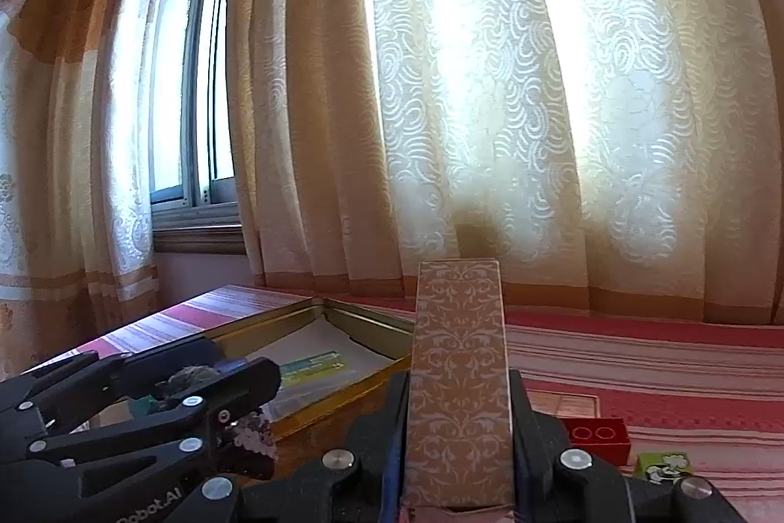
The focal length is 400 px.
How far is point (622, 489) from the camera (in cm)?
6.4
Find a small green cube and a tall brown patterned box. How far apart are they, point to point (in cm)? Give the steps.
Small green cube: pixel (664, 466), depth ≈ 18.5 cm
Tall brown patterned box: pixel (459, 351), depth ≈ 10.5 cm
Difference across the image ≈ 14.5 cm
Depth difference = 18.5 - 10.5 = 8.0 cm
Distance = √(difference across the image² + depth difference²) = √(14.5² + 8.0²) = 16.6 cm
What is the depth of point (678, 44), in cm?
34.7
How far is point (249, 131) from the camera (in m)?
0.610
